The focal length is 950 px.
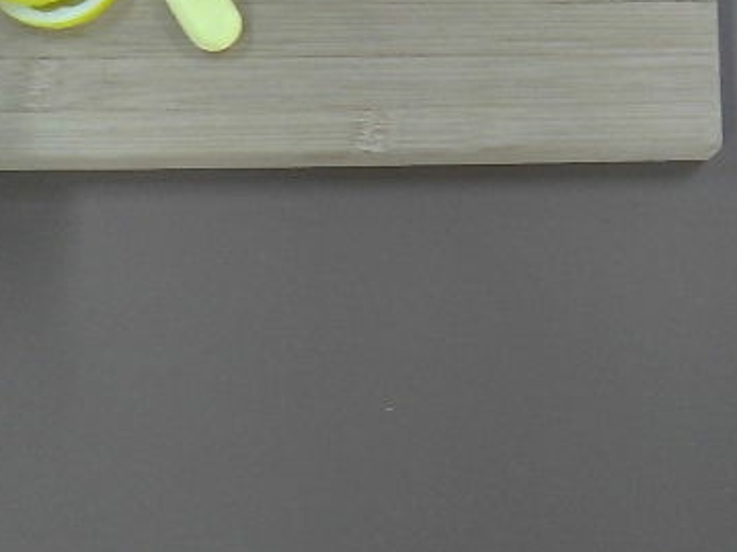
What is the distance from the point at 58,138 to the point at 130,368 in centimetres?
9.7

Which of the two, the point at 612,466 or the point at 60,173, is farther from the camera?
the point at 60,173

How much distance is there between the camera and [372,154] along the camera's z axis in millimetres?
392

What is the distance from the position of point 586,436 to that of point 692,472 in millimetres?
46

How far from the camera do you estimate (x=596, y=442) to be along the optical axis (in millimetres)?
384

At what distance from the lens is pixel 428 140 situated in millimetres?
391

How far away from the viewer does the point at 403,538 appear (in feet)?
1.254

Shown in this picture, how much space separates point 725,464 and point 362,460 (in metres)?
0.149

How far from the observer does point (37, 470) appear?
0.394 m

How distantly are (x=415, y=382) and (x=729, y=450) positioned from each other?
13.3 cm

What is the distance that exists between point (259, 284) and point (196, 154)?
0.058m

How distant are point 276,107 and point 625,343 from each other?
0.173 m

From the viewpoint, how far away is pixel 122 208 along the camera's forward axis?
0.408 metres

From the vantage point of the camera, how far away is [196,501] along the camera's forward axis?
1.275 feet

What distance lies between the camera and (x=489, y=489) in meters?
0.383

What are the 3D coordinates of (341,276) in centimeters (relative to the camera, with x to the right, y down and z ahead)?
(-1.1, 0.0, 39.9)

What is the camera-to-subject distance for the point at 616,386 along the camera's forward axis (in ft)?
1.269

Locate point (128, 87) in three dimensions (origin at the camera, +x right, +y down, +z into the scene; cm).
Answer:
(-9.6, -7.6, 39.9)

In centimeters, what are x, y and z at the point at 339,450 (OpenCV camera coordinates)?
(-1.2, 7.1, 38.9)
